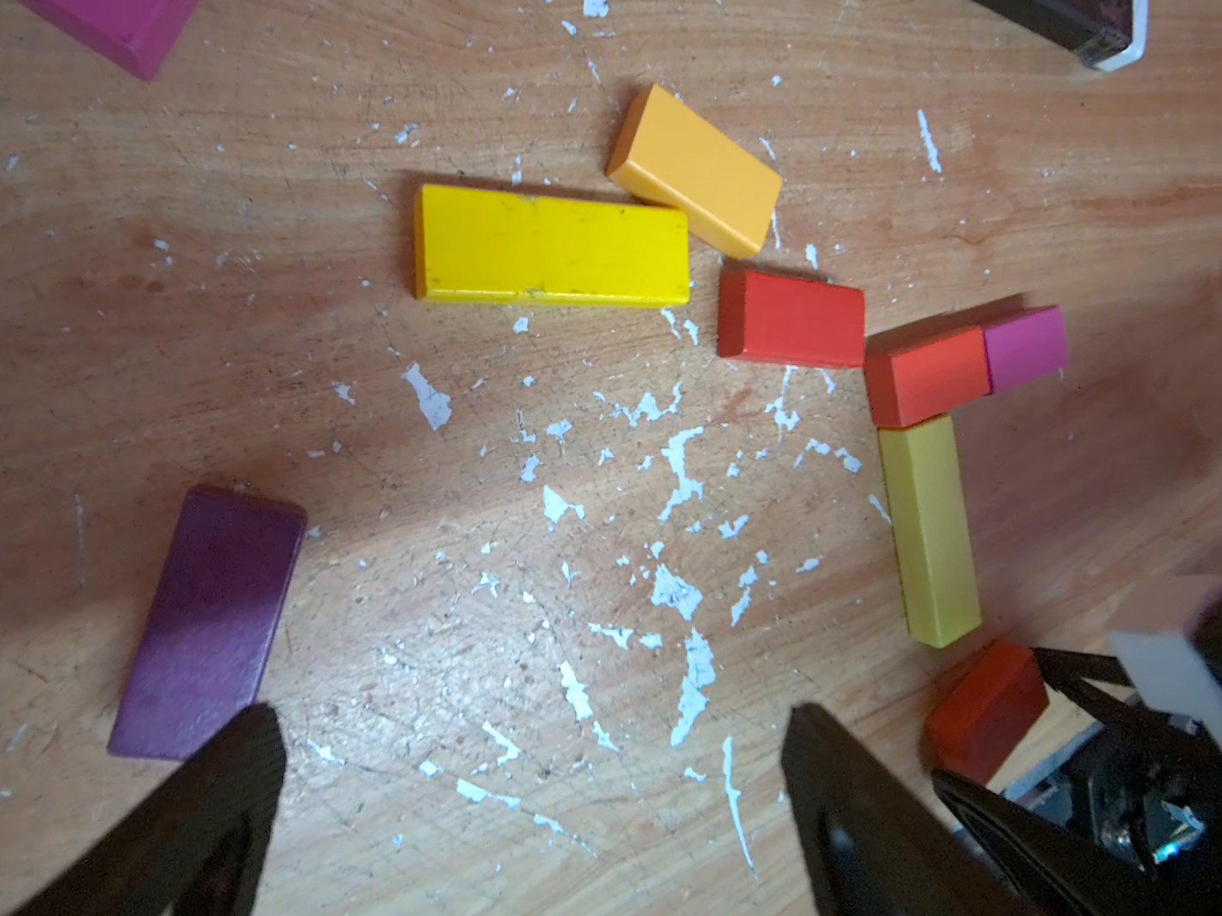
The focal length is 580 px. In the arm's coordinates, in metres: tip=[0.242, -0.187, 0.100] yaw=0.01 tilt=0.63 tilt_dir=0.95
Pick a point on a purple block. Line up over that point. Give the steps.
Purple block: at (211, 620)
Where the gripper would land: (418, 594)
Gap right in the picture ~ -0.053 m
Gap up in the picture ~ 0.004 m
Picture right, in the arm's axes = (cos(yaw), sin(yaw)) = (cos(0.01), sin(0.01)) = (1.000, 0.010)
Picture up, in the arm's axes = (-sin(yaw), cos(yaw)) = (-0.010, 1.000)
Move = gap right * picture right + gap up * picture up = -0.053 * (1.000, 0.010) + 0.004 * (-0.010, 1.000) = (-0.053, 0.003) m
New position = tip + move = (0.242, -0.187) + (-0.053, 0.003) = (0.189, -0.184) m
Length of the move = sqrt((-0.053)**2 + 0.003**2) = 0.053 m
Lined up already (within 0.02 m)? 0.053 >= 0.02, so no
